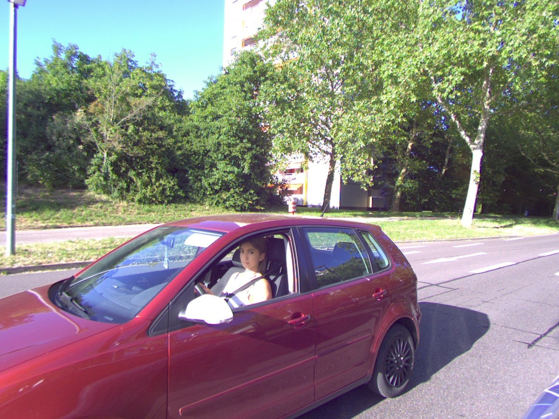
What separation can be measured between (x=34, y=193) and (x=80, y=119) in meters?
4.93

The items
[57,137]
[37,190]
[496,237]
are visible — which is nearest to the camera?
[37,190]

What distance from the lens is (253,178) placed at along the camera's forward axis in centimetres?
2374

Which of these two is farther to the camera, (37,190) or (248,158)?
(248,158)

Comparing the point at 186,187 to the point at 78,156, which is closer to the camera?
the point at 78,156

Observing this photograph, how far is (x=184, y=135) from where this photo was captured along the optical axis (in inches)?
897

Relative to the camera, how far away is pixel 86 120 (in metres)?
19.9

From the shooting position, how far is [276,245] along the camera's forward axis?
13.0ft

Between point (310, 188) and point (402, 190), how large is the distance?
14403 mm

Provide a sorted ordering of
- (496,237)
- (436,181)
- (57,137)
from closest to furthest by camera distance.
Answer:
(57,137)
(496,237)
(436,181)

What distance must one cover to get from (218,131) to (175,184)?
14.9 ft

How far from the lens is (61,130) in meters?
18.8

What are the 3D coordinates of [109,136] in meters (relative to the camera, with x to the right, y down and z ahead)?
(-8.80, -3.66, 18.60)

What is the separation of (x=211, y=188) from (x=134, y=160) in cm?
472

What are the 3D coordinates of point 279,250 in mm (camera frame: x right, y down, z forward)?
(-11, 434, 4056)

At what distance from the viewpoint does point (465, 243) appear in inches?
647

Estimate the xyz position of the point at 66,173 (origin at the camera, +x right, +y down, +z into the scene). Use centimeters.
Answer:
(-1117, -184, 1873)

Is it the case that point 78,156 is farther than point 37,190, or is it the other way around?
point 78,156

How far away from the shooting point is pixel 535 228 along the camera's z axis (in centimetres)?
2621

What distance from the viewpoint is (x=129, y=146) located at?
765 inches

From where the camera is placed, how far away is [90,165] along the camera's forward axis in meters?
18.6

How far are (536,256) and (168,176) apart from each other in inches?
682

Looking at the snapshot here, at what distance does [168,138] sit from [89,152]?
172 inches
